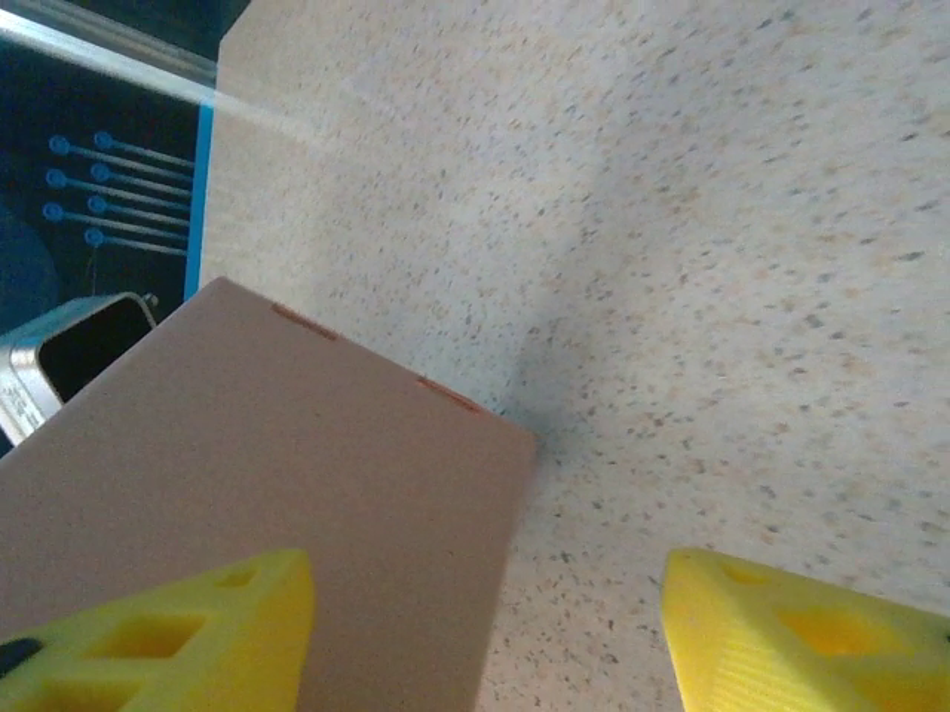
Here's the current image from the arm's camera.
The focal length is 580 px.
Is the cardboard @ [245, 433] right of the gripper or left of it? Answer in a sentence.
Relative to the gripper, the cardboard is on the left.
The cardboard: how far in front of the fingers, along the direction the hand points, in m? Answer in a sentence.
The forward distance from the fingertips along the approach axis to the cardboard is 0.046 meters.
